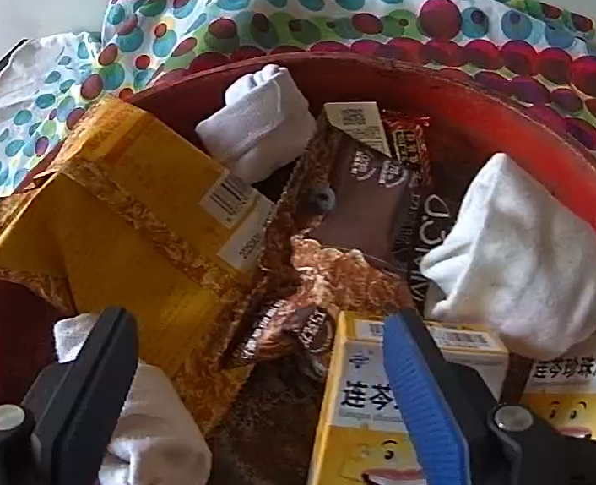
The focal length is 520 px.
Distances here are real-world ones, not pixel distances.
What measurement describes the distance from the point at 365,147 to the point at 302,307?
7.4 centimetres

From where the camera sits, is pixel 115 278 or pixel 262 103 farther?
pixel 262 103

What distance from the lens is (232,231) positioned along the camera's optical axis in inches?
8.80

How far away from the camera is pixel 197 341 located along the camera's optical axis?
0.672 feet

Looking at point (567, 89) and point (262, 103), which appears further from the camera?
point (567, 89)

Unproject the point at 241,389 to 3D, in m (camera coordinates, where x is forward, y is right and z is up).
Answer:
(0.210, -0.023, -0.062)

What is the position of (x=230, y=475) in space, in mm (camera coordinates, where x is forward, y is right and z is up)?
(190, -25, -93)

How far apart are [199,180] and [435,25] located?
0.250m

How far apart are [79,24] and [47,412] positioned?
60.8 centimetres

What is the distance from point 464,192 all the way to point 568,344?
0.135 m

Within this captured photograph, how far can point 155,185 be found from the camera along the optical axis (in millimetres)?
209

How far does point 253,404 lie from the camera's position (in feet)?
0.683

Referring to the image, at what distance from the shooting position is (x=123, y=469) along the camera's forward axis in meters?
0.155

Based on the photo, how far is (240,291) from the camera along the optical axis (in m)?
0.216

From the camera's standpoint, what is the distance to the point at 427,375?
0.311 feet

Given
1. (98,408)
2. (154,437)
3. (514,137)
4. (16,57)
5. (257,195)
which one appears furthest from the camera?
(16,57)

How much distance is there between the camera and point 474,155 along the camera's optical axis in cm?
28.9
